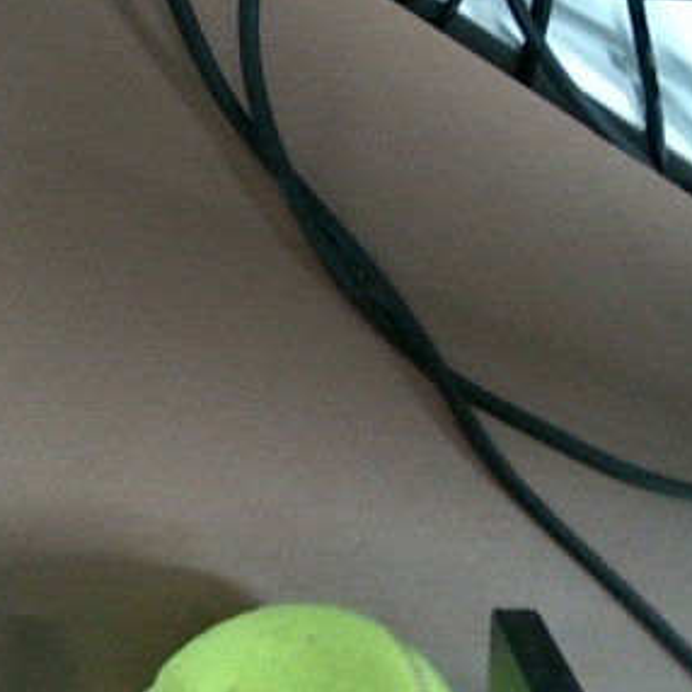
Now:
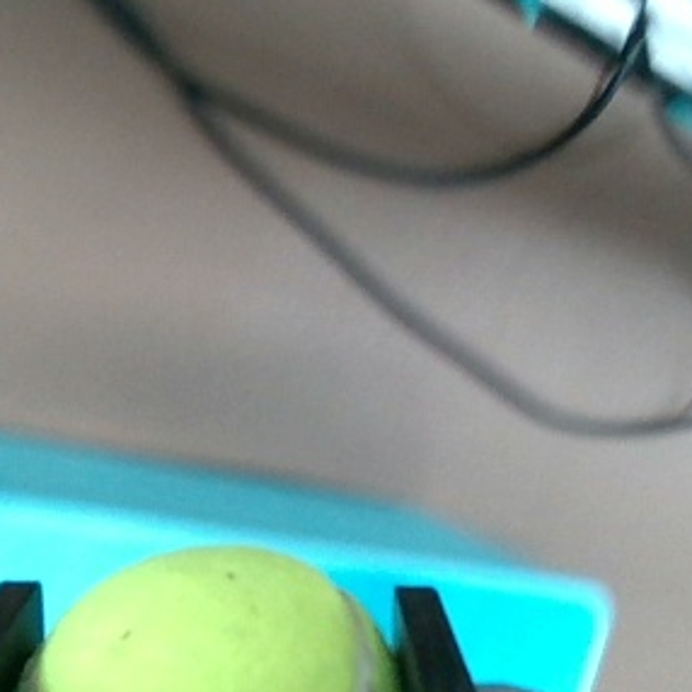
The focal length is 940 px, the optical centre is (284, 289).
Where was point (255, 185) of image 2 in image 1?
[542, 519]
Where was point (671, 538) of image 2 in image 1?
out of view
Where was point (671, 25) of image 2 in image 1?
out of view
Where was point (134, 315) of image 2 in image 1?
out of view
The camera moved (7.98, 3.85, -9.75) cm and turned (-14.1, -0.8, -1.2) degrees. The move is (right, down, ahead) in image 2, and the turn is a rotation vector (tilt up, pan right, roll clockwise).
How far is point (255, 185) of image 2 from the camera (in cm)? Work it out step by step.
Match in image 1: (542, 519)
Lens distortion: small
With the camera's turn undone = (542, 519) rotated by (14.1, 0.8, 1.2) degrees = (546, 289)
Parallax in x = 546 − 255 = 291 px
Pixels from centre = 546 − 284 = 262 px
Depth = (focal length × move right − pixels from centre × move ahead) / parallax = (940 × 7.98 − 262 × (-9.75)) / 291 = (7501.2 − (-2554.5)) / 291 = 10055.7 / 291 = 34.6 cm
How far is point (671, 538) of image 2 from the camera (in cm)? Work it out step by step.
Match in image 1: out of view, so can't triangulate
Depth by eye ≈ 45.7 cm
